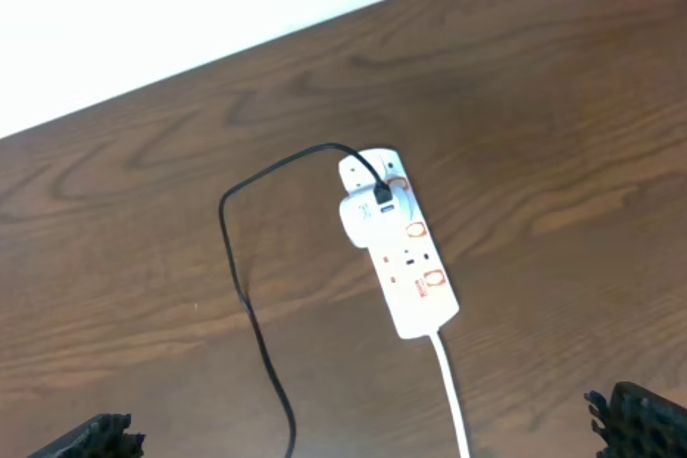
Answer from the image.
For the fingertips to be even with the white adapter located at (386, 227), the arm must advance 37 cm.
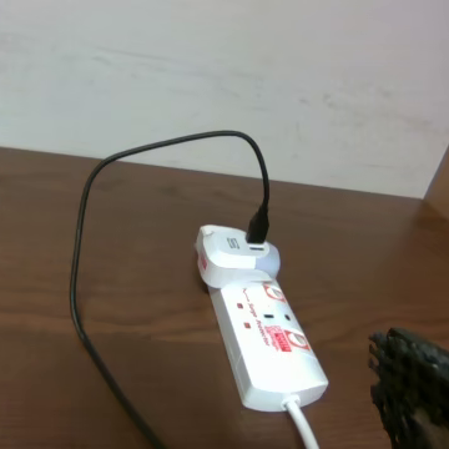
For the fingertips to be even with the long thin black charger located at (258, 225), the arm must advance 25 cm.
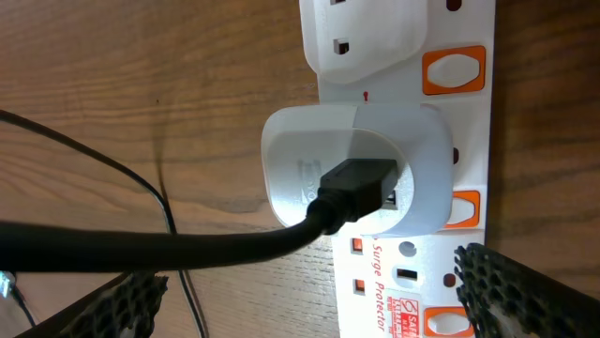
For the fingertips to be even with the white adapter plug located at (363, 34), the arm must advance 5 cm.
